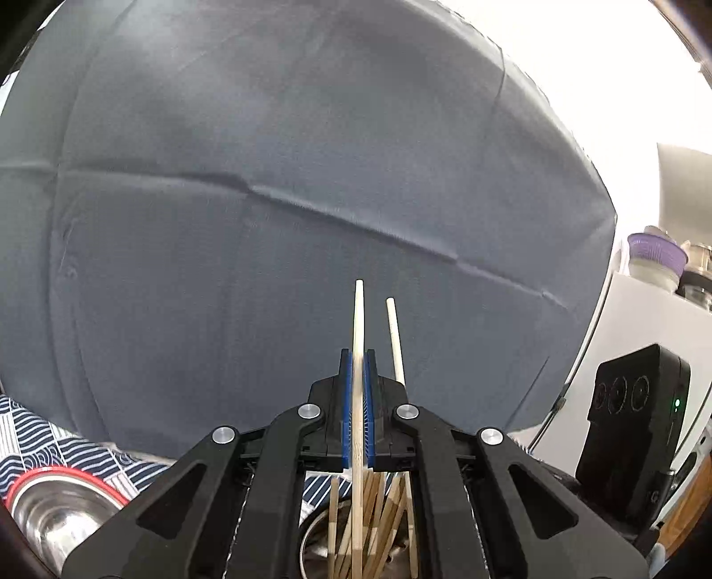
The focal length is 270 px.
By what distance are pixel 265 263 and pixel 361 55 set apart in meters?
0.204

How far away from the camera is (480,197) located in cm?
26.1

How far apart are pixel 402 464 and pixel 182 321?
202 millimetres

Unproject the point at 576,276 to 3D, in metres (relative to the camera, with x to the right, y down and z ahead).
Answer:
(0.430, -0.026, 0.403)

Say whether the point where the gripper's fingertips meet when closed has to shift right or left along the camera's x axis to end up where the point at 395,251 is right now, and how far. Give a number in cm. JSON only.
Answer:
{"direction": "right", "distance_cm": 3.7}

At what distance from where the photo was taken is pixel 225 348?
0.214 m

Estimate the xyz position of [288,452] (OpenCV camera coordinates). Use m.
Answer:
(-0.017, 0.042, 0.061)

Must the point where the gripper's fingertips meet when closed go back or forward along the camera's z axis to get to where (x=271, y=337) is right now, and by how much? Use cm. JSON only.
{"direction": "forward", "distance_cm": 9.5}

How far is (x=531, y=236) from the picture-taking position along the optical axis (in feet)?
1.027

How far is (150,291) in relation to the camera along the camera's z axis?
0.576ft

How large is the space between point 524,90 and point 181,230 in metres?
0.430

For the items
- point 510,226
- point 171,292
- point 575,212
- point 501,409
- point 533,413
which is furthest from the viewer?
point 533,413

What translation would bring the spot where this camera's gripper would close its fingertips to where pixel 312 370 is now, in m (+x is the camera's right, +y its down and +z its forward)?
(-0.040, 0.042, 0.121)

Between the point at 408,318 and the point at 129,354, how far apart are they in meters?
0.275

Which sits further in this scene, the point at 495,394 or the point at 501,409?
the point at 501,409

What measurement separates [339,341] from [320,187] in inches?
5.40

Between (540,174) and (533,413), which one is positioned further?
(533,413)

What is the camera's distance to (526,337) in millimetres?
377

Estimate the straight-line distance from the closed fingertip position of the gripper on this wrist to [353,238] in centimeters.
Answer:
12.2

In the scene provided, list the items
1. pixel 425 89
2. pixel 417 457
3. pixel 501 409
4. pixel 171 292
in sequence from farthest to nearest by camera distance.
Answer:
pixel 501 409, pixel 425 89, pixel 171 292, pixel 417 457

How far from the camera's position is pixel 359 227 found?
0.224 m

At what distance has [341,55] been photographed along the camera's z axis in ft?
0.564

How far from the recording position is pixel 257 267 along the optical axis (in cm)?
20.4

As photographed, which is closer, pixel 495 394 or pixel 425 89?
pixel 425 89

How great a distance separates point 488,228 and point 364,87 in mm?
198

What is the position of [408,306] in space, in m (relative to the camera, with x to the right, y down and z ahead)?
(0.053, 0.016, 0.267)

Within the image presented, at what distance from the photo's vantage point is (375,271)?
9.51 inches
